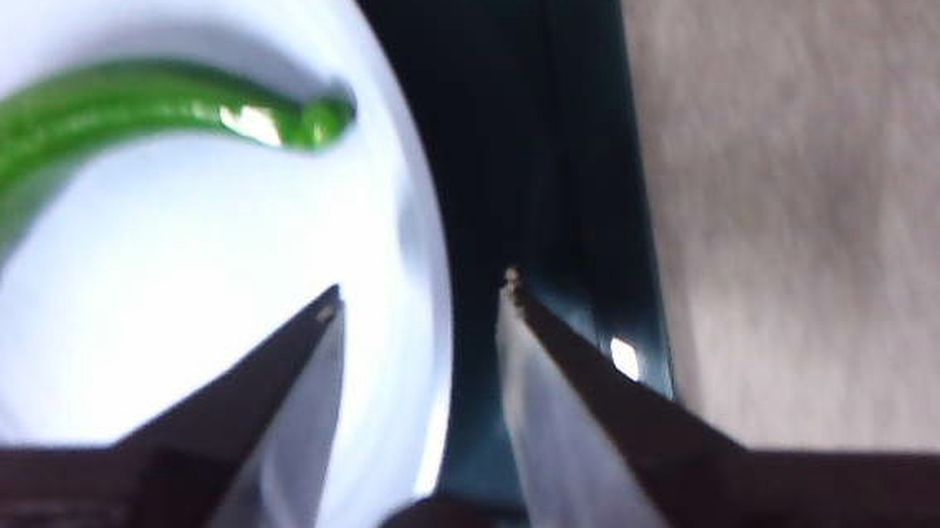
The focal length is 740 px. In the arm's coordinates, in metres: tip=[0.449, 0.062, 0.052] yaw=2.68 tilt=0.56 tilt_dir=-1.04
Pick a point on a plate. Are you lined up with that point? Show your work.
Plate: pixel (131, 313)
Spot straight below the gripper: (429, 338)
Gap right in the image: about -0.096 m
Gap up in the image: about -0.015 m, ignoring height (the point only appears above the landing spot because of the viewpoint)
Image right, in the arm's axes = (cos(yaw), sin(yaw)) = (cos(2.68), sin(2.68)) = (-0.895, 0.445)
Image up, in the arm's axes = (-sin(yaw), cos(yaw)) = (-0.445, -0.895)
Move = gap right * image right + gap up * image up = -0.096 * (-0.895, 0.445) + (-0.015) * (-0.445, -0.895) = (0.093, -0.029) m
Target = tip + move = (0.449, 0.062) + (0.093, -0.029) = (0.542, 0.033) m
Length of the move = sqrt(0.093^2 + (-0.029)^2) = 0.097 m
Lined up (within 0.02 m)? 0.097 >= 0.02, so no
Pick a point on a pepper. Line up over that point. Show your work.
Pepper: pixel (81, 138)
Spot straight below the gripper: (429, 338)
Gap right in the image: about -0.083 m
Gap up in the image: about 0.030 m
Image right, in the arm's axes = (cos(yaw), sin(yaw)) = (cos(2.68), sin(2.68)) = (-0.895, 0.445)
Image up, in the arm's axes = (-sin(yaw), cos(yaw)) = (-0.445, -0.895)
Move = gap right * image right + gap up * image up = -0.083 * (-0.895, 0.445) + 0.030 * (-0.445, -0.895) = (0.061, -0.064) m
Target = tip + move = (0.449, 0.062) + (0.061, -0.064) = (0.510, -0.002) m
Length of the move = sqrt(0.061^2 + (-0.064)^2) = 0.088 m
Lined up to begin with (within 0.02 m)? 0.088 >= 0.02, so no
